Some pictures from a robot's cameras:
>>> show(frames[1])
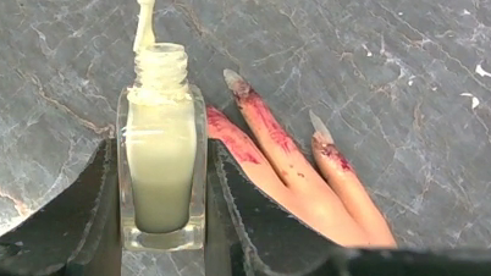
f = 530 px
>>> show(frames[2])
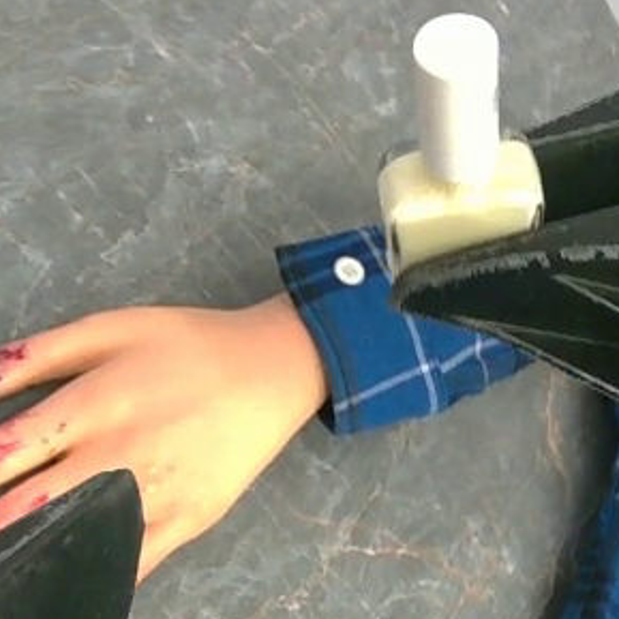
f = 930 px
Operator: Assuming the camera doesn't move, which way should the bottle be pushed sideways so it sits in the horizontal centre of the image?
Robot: left
